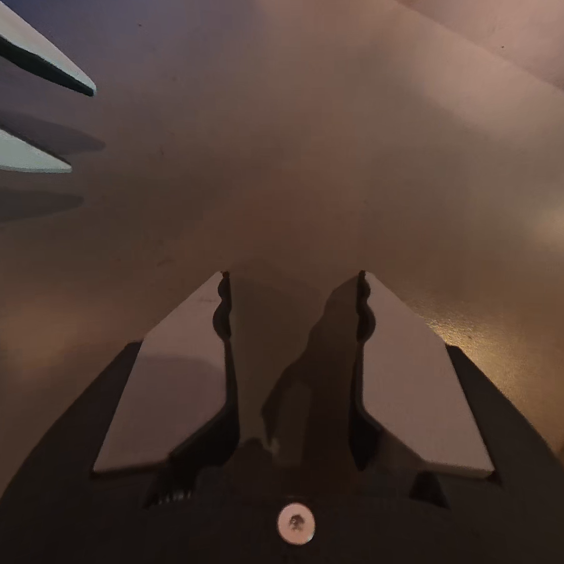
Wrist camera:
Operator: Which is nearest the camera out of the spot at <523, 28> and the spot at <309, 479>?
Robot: The spot at <309, 479>.
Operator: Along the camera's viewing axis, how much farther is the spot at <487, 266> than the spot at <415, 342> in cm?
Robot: 6.1 cm.
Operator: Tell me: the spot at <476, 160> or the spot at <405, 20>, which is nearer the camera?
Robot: The spot at <476, 160>.
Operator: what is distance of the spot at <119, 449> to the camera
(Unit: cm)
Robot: 6.3 cm.
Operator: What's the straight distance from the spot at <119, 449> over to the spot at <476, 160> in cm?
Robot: 19.8 cm.
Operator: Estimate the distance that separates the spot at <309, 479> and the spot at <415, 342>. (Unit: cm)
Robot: 8.0 cm.
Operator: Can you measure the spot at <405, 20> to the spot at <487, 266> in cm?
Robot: 16.1 cm.
